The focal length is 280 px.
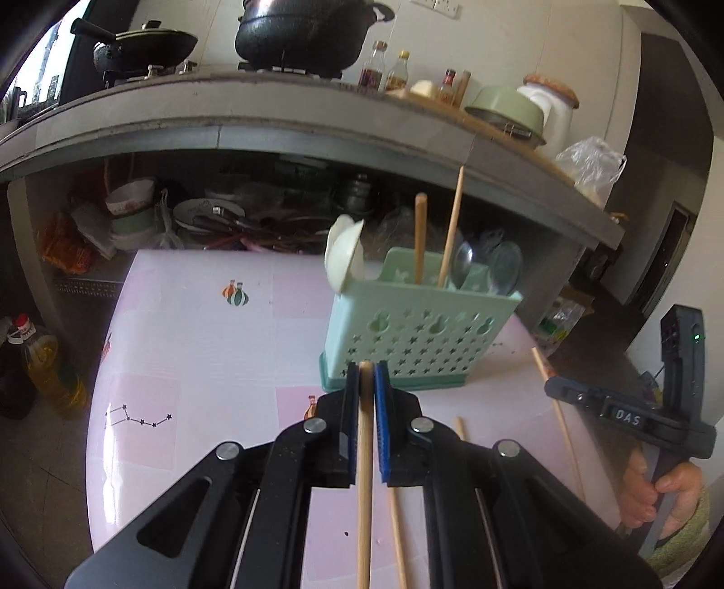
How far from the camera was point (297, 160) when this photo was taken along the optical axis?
67.4cm

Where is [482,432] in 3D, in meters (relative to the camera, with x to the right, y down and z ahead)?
(0.140, 0.149, 0.281)

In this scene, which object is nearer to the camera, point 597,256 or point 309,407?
point 309,407

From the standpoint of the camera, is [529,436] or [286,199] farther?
[286,199]

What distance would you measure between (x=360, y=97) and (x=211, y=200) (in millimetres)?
566

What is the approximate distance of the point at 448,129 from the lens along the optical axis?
329mm

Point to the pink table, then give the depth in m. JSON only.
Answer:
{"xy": [204, 340], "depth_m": 0.284}

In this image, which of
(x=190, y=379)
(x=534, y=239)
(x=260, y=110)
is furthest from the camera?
(x=534, y=239)

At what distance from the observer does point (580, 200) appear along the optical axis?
427 millimetres

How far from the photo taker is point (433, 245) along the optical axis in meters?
0.617

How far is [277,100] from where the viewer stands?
10.70 inches

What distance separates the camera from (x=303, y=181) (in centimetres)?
71.9

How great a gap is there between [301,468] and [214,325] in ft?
0.972

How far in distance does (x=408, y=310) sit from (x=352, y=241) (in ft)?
0.255

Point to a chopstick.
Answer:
[364, 476]

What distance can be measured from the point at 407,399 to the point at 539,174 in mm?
501

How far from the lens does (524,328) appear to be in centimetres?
48.0

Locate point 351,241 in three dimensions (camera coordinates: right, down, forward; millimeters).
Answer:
(-8, -44, 190)

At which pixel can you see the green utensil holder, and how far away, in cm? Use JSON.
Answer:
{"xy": [407, 345], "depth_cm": 26.0}

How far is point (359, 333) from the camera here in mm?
237
